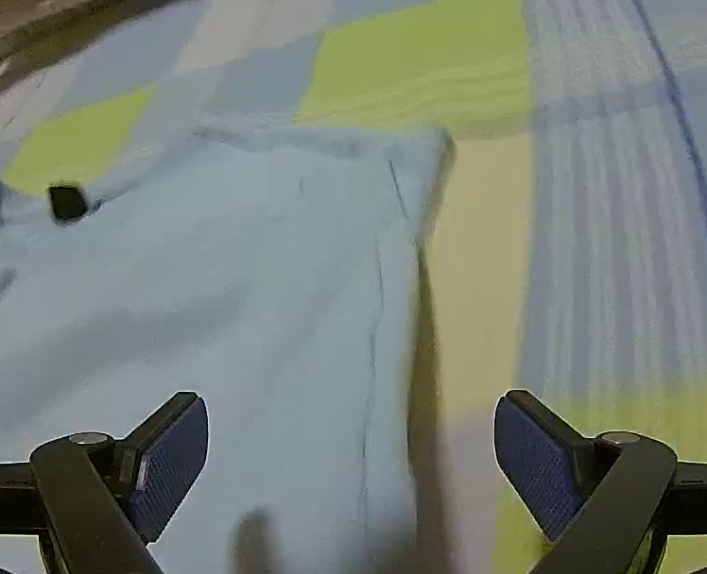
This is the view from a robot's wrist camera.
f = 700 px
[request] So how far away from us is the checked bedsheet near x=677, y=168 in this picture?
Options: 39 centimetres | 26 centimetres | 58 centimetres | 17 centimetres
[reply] 26 centimetres
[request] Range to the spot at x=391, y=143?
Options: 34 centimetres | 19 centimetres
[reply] 34 centimetres
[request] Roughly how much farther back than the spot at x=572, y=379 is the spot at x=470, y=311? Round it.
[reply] 4 centimetres
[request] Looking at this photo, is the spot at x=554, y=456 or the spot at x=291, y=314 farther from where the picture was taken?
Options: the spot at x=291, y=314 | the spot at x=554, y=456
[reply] the spot at x=291, y=314
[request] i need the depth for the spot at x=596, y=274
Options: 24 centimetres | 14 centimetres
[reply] 24 centimetres
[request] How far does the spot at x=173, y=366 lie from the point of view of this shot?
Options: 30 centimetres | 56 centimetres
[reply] 30 centimetres
